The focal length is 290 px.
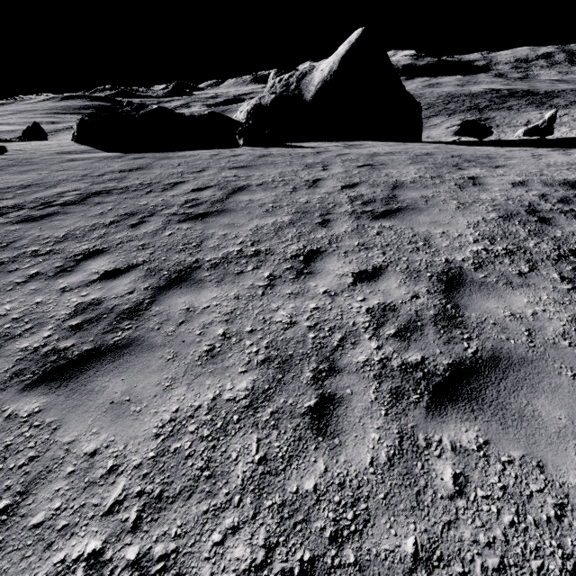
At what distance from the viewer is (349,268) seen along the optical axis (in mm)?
4508

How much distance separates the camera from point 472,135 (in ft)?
55.8

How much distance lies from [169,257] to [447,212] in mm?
5542

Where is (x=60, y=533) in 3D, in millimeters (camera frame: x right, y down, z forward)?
(-1626, 1755, 2061)

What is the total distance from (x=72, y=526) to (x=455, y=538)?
268 centimetres

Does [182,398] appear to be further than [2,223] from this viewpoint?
No

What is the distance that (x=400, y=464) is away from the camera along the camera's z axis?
7.43 ft

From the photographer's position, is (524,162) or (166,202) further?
(524,162)

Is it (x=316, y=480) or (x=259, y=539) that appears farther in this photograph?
(x=316, y=480)

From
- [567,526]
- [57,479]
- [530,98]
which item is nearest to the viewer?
[567,526]

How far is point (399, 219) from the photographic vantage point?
5.83m

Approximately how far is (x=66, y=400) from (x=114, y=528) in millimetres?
1465

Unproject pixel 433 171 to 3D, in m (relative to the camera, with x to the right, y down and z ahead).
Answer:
(4.25, -3.41, 8.42)

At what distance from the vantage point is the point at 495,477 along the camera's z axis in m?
2.15

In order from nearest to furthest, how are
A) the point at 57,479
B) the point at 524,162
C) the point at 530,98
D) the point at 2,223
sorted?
the point at 57,479, the point at 2,223, the point at 524,162, the point at 530,98

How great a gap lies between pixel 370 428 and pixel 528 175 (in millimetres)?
8967

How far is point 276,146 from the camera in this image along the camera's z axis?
14633 mm

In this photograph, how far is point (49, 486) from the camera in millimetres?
2309

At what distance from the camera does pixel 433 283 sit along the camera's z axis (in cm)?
407

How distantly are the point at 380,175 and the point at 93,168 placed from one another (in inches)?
403

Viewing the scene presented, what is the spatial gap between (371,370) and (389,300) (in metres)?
1.21

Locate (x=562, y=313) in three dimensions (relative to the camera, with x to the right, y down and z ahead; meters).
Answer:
(3.27, 0.31, 3.44)

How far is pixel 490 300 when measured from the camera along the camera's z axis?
12.2 feet
